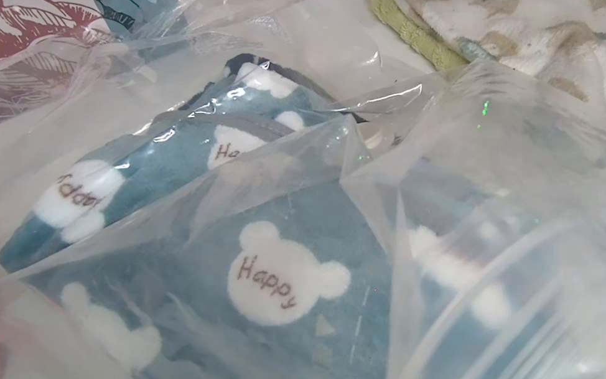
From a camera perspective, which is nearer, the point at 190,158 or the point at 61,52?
the point at 190,158

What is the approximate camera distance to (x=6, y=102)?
1.813 feet

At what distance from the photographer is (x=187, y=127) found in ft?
1.125

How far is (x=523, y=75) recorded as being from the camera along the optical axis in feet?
1.279

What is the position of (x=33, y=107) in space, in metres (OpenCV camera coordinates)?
(-0.292, -0.085, 0.531)

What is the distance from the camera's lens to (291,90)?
0.369 m

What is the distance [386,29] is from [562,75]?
0.764 feet

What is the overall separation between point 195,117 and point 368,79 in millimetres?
222

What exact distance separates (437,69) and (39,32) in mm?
449

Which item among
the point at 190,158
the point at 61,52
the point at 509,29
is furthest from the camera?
the point at 61,52

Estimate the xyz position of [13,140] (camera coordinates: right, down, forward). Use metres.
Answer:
(-0.294, -0.048, 0.501)

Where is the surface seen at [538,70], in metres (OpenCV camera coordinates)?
(0.238, -0.113, 0.389)

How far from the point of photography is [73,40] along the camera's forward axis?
1.786 ft

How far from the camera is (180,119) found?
0.352 metres

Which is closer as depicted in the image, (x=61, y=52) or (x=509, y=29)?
(x=509, y=29)

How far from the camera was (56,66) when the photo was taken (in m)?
0.554

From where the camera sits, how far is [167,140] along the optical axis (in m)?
0.333

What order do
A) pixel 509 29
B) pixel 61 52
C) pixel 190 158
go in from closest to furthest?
pixel 190 158 < pixel 509 29 < pixel 61 52

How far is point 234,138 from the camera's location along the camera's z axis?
337mm

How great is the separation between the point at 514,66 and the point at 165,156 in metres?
0.334

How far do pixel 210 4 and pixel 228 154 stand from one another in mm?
332

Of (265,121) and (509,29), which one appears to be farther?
(509,29)

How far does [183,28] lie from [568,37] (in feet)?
1.504
